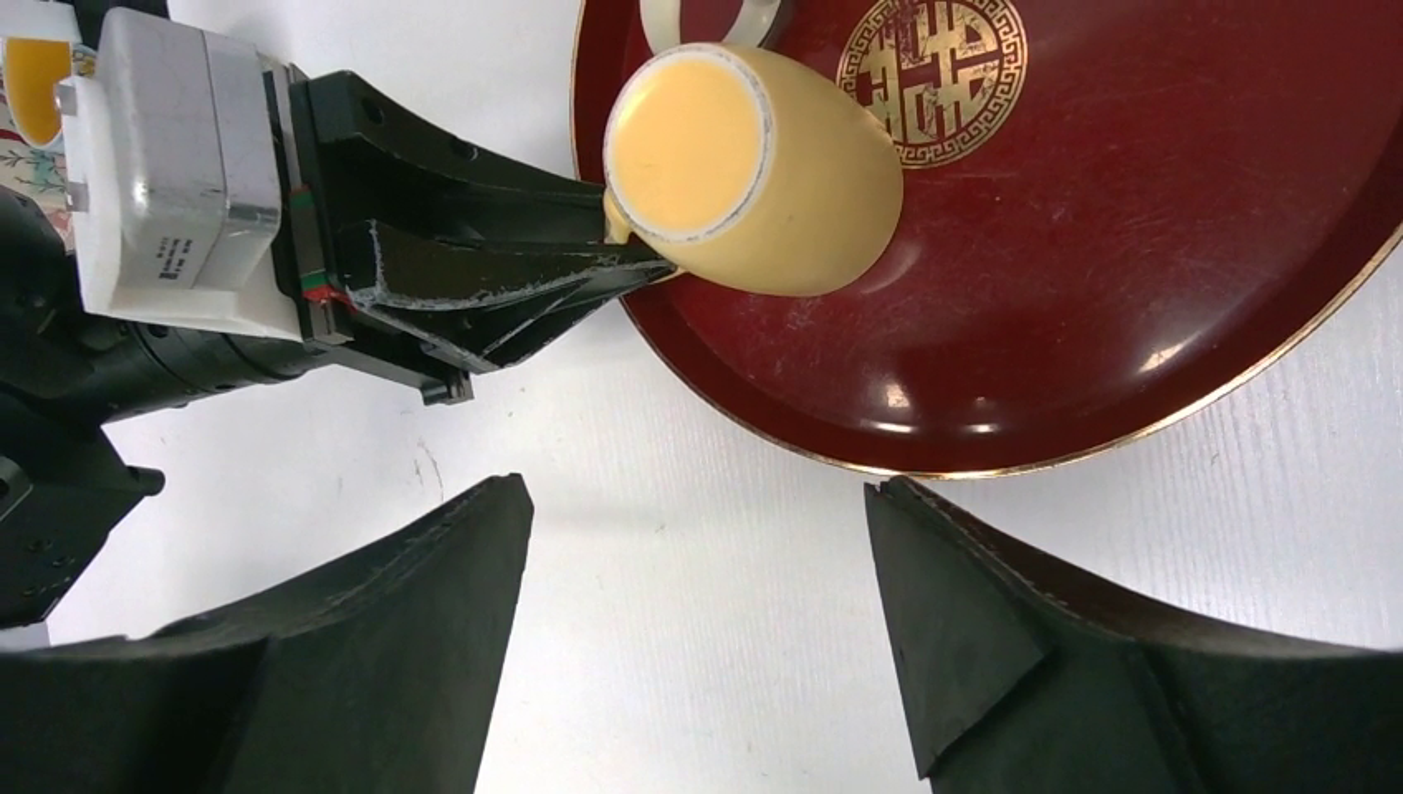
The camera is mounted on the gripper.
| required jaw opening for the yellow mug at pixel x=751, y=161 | 69 mm |
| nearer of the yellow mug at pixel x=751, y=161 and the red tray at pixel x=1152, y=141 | The yellow mug |
